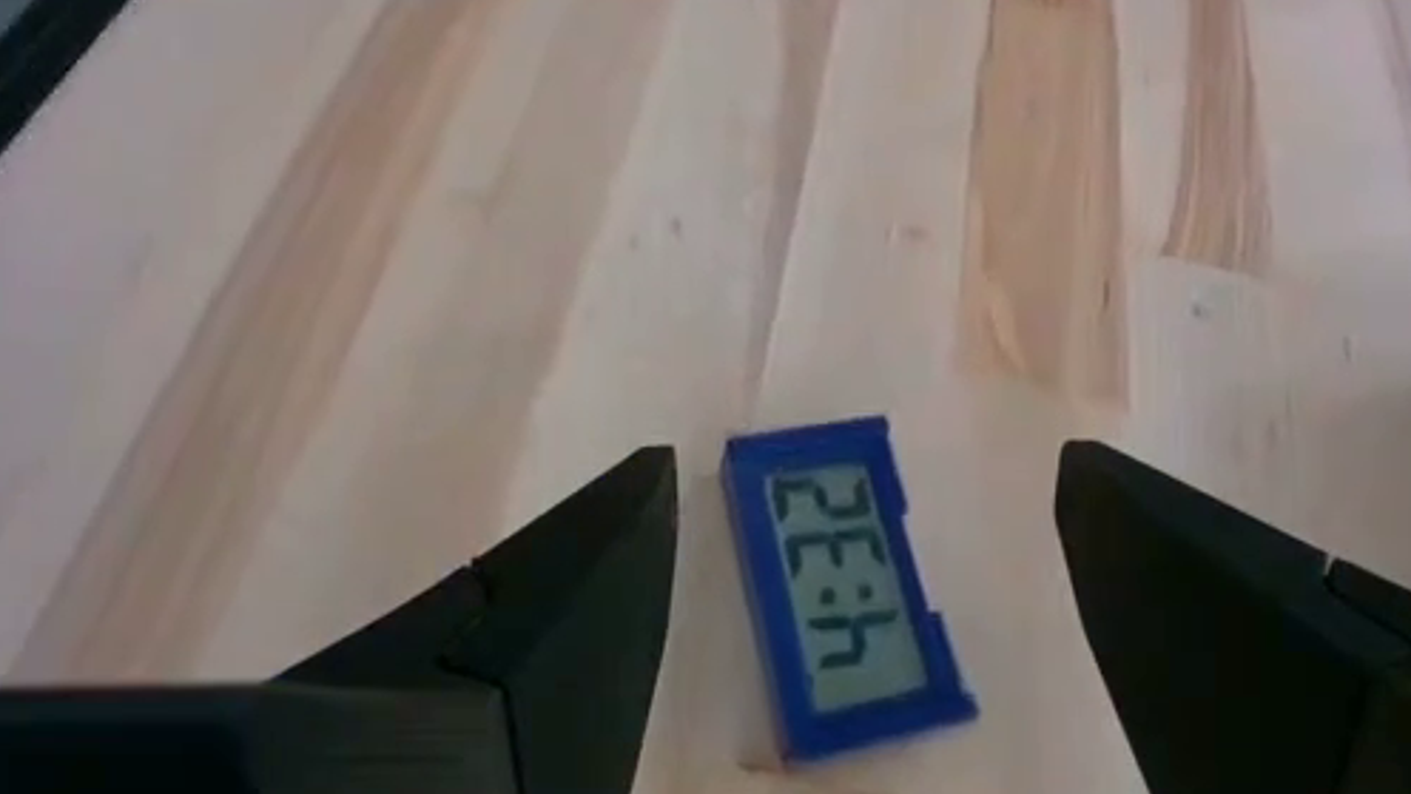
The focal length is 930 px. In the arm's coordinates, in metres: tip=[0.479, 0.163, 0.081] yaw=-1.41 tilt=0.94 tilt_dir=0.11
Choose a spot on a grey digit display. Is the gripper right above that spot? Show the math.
Grey digit display: pixel (852, 616)
Where the gripper would land: (833, 662)
Offset right in the picture ≈ 0.003 m
Offset up in the picture ≈ 0.009 m
Picture right, in the arm's axes = (cos(yaw), sin(yaw)) = (cos(-1.41), sin(-1.41)) = (0.160, -0.987)
Picture up, in the arm's axes = (-sin(yaw), cos(yaw)) = (0.987, 0.160)
Move = offset right * picture right + offset up * picture up = 0.003 * (0.160, -0.987) + 0.009 * (0.987, 0.160) = (0.009, -0.002) m
New position = tip + move = (0.479, 0.163) + (0.009, -0.002) = (0.488, 0.161) m
Length of the move = sqrt(0.009^2 + (-0.002)^2) = 0.009 m
Lined up (within 0.02 m)? 0.009 < 0.02, so yes
